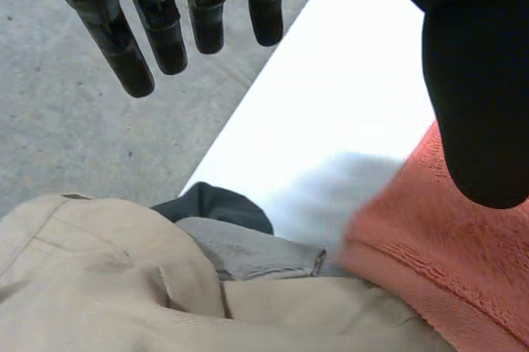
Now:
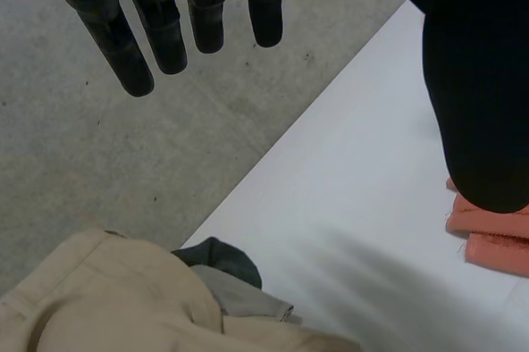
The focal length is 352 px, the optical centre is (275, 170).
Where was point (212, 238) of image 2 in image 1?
[200, 183]
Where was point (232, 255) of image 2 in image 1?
[230, 201]
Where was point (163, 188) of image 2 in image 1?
[139, 141]
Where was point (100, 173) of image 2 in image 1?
[57, 132]
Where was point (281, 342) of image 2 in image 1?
[326, 313]
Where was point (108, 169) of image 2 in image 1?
[66, 126]
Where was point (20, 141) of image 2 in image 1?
out of view
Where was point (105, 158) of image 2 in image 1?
[59, 113]
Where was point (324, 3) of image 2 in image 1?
out of view
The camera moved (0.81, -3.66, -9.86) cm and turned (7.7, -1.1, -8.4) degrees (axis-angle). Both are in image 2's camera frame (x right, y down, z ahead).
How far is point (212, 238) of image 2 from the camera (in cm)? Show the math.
Match in image 1: (200, 183)
Lens distortion: small
Without the rotation = (200, 183) rotated by (-7.7, 1.1, 8.4) degrees = (202, 220)
Parallax in y = 220 - 238 = -18 px
Pixels from centre = 220 - 170 = 50 px
Depth = (focal length · move down - pixels from centre · move ahead) / parallax = (352 · (-3.66) - 50 · (-9.86)) / (-18) = (-1288.32 - (-493)) / (-18) = -795.32 / (-18) = 44.2 cm
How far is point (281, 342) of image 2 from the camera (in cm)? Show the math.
Match in image 1: (326, 313)
Lens distortion: small
Without the rotation = (326, 313) rotated by (-7.7, 1.1, 8.4) degrees = (310, 379)
Parallax in y = 379 - 342 = 37 px
Pixels from centre = 379 - 170 = 209 px
Depth = (focal length · move down - pixels from centre · move ahead) / parallax = (352 · (-3.66) - 209 · (-9.86)) / 37 = (-1288.32 - (-2060.74)) / 37 = 772.42 / 37 = 20.9 cm
